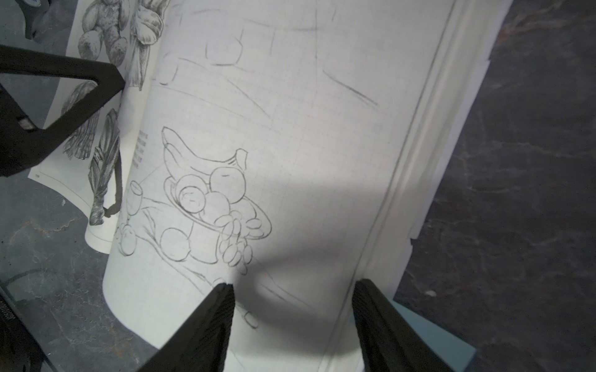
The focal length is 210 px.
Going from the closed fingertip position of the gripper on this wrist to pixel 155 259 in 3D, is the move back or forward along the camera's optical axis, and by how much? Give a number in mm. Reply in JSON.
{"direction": "forward", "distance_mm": 23}

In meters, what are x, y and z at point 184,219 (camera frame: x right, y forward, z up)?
(-0.057, 0.110, -0.019)

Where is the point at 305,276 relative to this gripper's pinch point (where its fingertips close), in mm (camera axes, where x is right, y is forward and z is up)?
(5, 8, 6)

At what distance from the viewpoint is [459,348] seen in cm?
9.4

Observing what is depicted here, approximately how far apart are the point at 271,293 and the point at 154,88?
124 mm

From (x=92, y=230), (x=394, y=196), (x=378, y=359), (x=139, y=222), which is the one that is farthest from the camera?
(x=92, y=230)

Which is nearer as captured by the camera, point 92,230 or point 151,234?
point 151,234

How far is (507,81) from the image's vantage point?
0.302 ft

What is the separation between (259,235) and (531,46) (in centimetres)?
14.4

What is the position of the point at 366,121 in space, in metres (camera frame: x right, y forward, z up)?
(0.031, 0.090, 0.024)

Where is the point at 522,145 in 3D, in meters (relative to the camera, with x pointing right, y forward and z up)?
(0.099, 0.090, 0.014)

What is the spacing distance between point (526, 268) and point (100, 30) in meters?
0.366

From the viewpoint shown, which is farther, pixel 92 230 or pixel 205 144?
pixel 92 230

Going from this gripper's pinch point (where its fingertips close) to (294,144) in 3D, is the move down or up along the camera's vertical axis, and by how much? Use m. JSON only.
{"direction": "up", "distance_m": 0.065}

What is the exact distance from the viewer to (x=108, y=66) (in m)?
0.154

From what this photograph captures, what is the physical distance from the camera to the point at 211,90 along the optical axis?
102 mm

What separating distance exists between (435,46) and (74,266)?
34.5 centimetres

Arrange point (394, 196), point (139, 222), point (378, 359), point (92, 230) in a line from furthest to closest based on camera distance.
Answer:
point (92, 230), point (139, 222), point (394, 196), point (378, 359)

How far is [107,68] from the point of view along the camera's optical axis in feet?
0.505

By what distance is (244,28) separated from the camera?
0.319 ft

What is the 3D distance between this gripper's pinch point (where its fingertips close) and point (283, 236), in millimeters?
27

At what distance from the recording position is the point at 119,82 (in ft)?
0.524

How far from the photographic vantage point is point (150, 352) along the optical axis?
0.169 metres

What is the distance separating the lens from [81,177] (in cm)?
21.6

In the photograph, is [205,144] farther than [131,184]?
No

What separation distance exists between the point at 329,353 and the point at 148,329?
108 mm

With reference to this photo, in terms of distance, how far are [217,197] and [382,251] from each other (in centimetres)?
8.5
